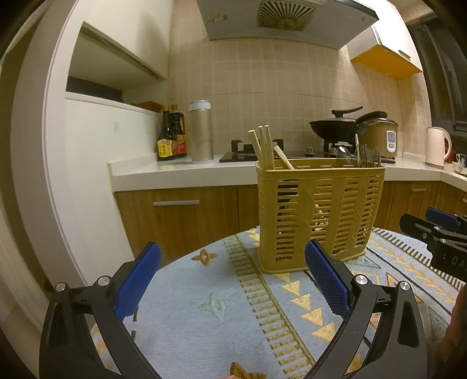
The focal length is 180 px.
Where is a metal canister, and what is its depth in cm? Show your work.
Position in the image: (200, 129)
Opposite edges: (188, 132), (212, 131)
Apparent size = √((212 - 188)² + (132 - 131)²) = 24 px
Physical size ≈ 7.4 cm
Depth = focal length · physical size / apparent size = 180 · 7.4 / 24 = 55.5 cm
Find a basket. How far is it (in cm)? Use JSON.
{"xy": [326, 200], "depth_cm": 19.1}
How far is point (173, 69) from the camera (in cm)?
87.7
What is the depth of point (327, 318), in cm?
14.2
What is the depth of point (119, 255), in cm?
48.4
